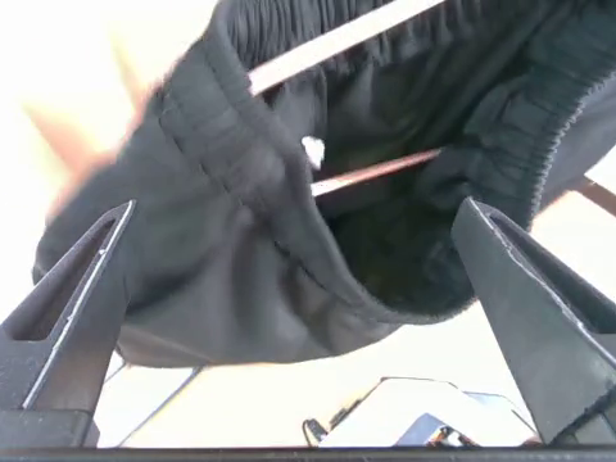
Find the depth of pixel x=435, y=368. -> 106.8 centimetres
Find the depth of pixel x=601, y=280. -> 136.9 centimetres
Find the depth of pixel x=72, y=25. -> 58.3 centimetres
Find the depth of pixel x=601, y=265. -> 140.5 centimetres
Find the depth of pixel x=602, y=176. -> 142.7 centimetres
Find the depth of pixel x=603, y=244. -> 143.9 centimetres
